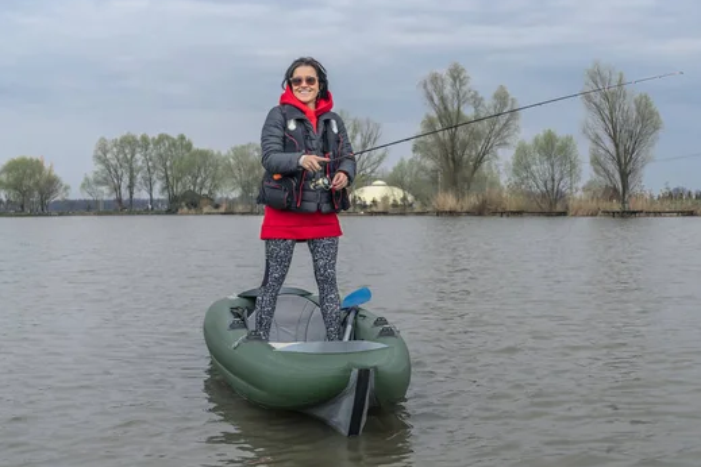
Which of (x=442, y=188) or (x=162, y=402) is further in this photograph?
(x=442, y=188)

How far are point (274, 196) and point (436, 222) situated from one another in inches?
1532

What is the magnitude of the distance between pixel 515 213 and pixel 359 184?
102ft

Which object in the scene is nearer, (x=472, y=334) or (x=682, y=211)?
(x=472, y=334)

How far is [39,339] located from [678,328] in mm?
6058

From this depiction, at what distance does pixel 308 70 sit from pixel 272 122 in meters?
0.40

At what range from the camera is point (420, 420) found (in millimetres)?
5027

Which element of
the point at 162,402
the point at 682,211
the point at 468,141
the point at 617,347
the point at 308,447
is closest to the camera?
the point at 308,447

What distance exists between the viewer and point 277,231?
5.28 m

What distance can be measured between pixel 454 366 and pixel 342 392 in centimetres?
210

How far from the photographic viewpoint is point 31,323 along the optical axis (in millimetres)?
9070

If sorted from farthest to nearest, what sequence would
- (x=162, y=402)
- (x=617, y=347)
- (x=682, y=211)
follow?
(x=682, y=211)
(x=617, y=347)
(x=162, y=402)

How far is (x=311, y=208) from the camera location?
17.0 ft

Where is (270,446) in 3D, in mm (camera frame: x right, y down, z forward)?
(-430, 1147, 4588)

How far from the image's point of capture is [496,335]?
793 centimetres

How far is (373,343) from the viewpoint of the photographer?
4.93m

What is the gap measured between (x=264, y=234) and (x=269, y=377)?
0.95m

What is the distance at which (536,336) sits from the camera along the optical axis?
7807mm

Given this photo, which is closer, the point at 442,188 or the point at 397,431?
the point at 397,431

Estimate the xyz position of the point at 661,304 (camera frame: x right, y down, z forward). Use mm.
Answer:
(3598, 821, 9878)

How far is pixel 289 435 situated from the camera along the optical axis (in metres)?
4.78

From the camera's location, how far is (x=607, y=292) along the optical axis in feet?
36.9

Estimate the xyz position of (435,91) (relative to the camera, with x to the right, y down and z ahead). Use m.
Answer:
(5.88, -9.85, 58.52)
